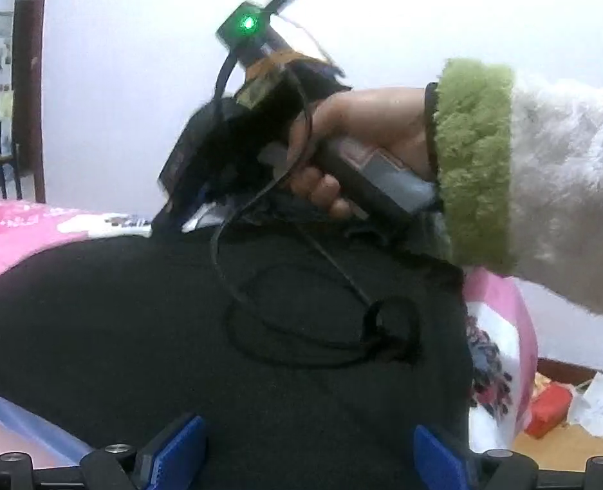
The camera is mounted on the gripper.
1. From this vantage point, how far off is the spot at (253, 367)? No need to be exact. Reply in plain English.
Close to 18 cm.
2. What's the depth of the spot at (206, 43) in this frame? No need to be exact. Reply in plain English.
It's roughly 140 cm from the lens.
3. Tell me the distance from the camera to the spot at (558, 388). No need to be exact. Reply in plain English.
It's roughly 106 cm from the lens.
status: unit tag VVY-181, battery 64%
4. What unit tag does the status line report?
The unit tag is VVY-181.
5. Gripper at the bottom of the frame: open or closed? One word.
Open
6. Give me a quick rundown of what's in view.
A piece of black fabric, which looks like a garment, is spread over a bed with pink and white floral bedding. A hand in a fluffy green and white sleeve holds a dark handheld device with a looping black cable above it. The wall behind is pale, and there are some red and white items off to the lower right.
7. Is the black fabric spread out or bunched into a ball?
It's spread out over the bed.
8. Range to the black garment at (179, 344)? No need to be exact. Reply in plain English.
Roughly 19 cm.
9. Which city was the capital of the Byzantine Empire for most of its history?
Constantinople was its capital for most of its history.
